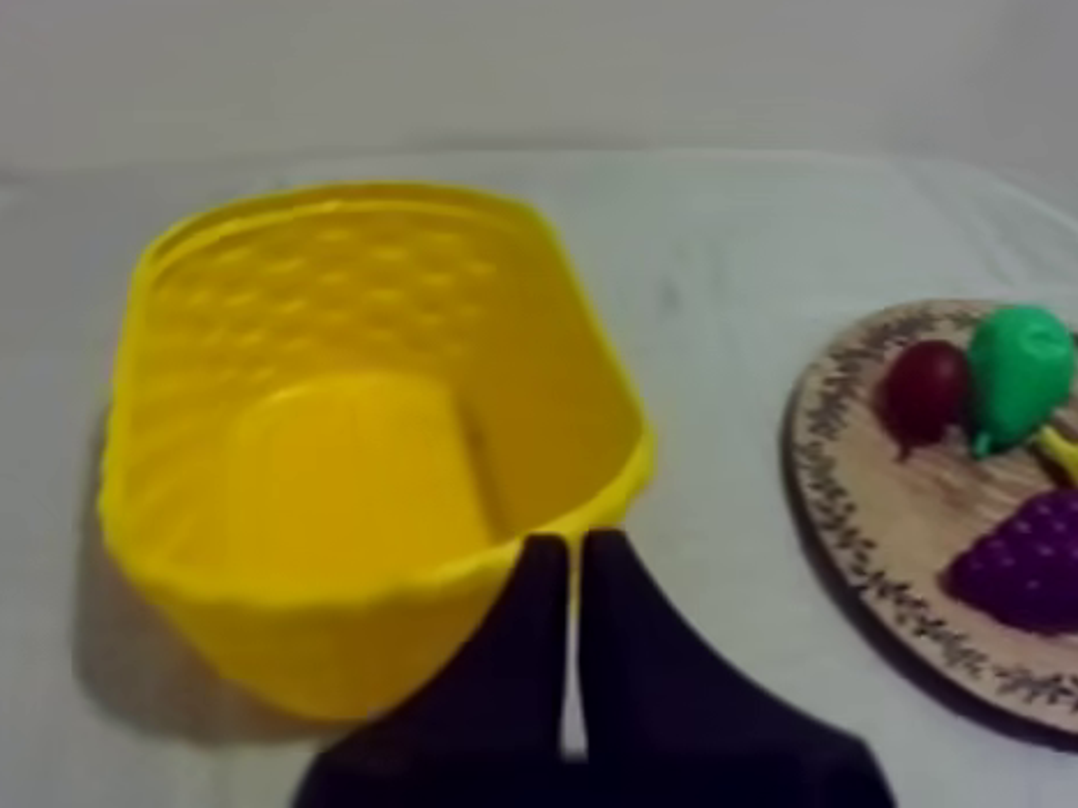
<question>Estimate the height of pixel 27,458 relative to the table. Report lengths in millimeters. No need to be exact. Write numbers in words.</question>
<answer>zero millimetres</answer>
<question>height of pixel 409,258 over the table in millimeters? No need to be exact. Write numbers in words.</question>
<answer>seventy-two millimetres</answer>
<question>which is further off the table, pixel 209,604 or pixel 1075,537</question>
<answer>pixel 209,604</answer>
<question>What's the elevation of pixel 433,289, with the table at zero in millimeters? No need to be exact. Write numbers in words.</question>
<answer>fifty-six millimetres</answer>
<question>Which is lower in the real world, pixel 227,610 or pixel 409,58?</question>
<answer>pixel 409,58</answer>
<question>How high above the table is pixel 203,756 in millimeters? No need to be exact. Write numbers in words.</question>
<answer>zero millimetres</answer>
